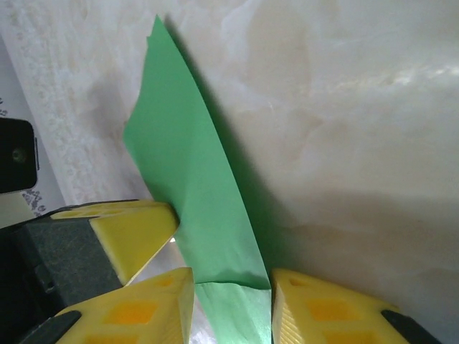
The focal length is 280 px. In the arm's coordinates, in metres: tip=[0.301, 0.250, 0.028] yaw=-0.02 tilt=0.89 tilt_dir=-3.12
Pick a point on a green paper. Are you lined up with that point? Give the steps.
Green paper: at (171, 137)
Going straight down, the gripper lands at: (261, 261)
Gap right in the picture ≈ -0.060 m
Gap up in the picture ≈ 0.030 m
Picture right, in the arm's axes = (cos(yaw), sin(yaw)) = (cos(-0.02), sin(-0.02)) = (1.000, -0.020)
Picture up, in the arm's axes = (-sin(yaw), cos(yaw)) = (0.020, 1.000)
Move = gap right · picture right + gap up · picture up = -0.060 · (1.000, -0.020) + 0.030 · (0.020, 1.000) = (-0.059, 0.031) m
Target = tip + move = (0.301, 0.250) + (-0.059, 0.031) = (0.242, 0.281) m
Distance to move = √((-0.059)² + 0.031²) = 0.067 m
Lined up (within 0.02 m)? 0.067 ≥ 0.02, so no
